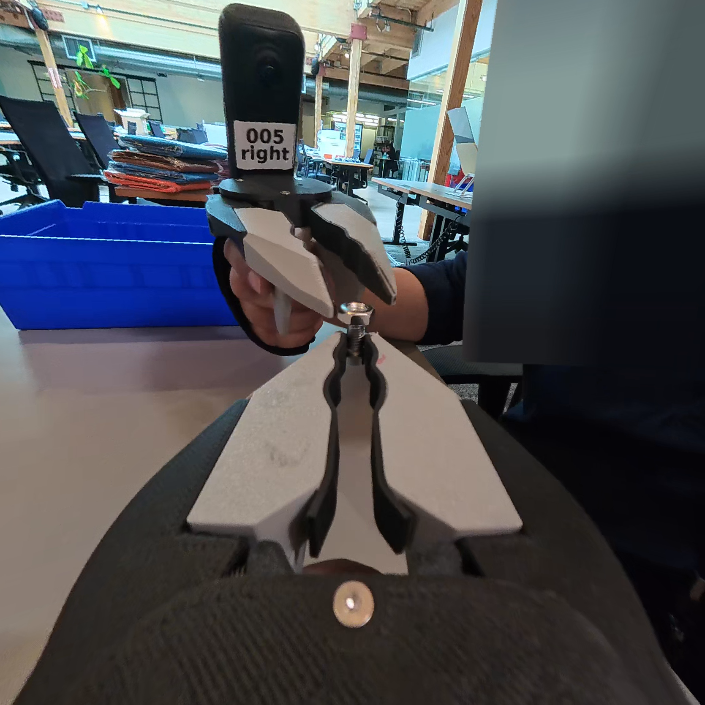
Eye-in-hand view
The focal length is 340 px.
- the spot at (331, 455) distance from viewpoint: 8 cm
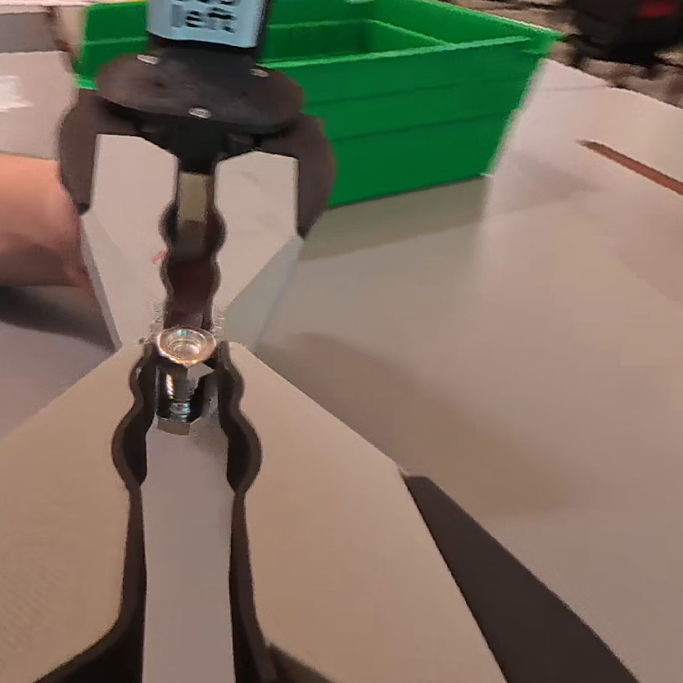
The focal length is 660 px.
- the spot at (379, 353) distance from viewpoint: 36 cm
